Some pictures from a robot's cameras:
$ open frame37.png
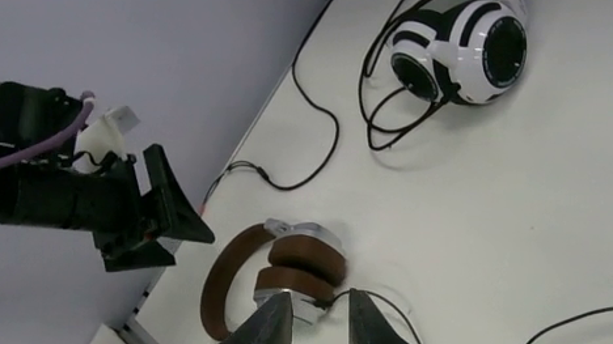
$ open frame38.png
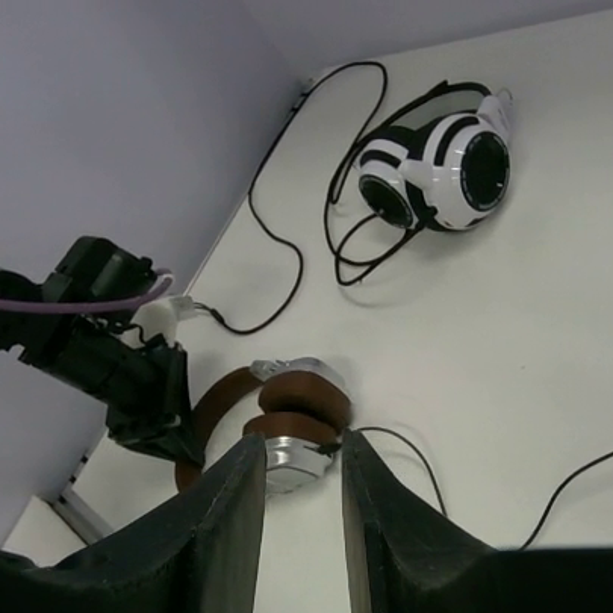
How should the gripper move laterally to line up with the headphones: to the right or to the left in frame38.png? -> right
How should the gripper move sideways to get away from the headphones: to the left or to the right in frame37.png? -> left
